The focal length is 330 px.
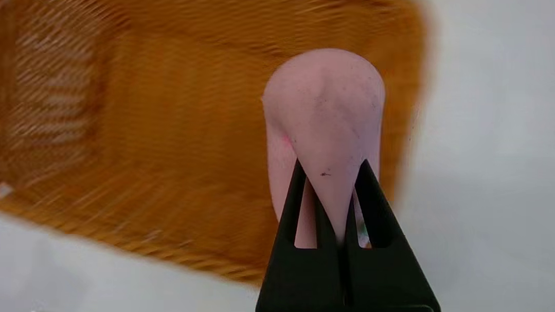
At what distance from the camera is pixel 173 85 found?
303 mm

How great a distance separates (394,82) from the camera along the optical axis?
8.11 inches

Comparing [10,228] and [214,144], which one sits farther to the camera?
[10,228]

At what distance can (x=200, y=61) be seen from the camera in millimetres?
298

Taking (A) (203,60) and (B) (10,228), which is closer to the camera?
(A) (203,60)

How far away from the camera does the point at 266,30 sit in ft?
0.847

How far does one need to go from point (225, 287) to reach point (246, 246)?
0.369 feet

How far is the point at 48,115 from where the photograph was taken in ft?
0.896

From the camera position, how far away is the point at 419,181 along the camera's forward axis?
0.274 m

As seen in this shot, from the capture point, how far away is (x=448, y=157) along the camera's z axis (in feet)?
0.882

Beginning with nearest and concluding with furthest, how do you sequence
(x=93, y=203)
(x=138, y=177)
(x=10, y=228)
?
(x=93, y=203) → (x=138, y=177) → (x=10, y=228)

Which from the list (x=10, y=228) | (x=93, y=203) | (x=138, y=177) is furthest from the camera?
(x=10, y=228)

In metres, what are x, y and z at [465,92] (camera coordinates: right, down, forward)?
(0.155, -0.053, 0.265)

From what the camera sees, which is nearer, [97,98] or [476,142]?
[476,142]

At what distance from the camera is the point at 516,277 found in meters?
0.261

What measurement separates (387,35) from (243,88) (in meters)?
0.130

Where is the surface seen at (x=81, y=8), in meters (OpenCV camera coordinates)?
(-0.157, -0.118, 0.274)

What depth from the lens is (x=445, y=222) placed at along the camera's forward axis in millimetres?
271

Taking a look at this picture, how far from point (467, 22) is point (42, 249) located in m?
0.450

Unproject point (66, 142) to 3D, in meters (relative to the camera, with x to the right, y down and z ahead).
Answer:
(-0.177, -0.011, 0.288)

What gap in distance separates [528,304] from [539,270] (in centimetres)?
3.0

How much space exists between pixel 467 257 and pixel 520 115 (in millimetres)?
124

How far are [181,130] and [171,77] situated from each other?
0.160ft
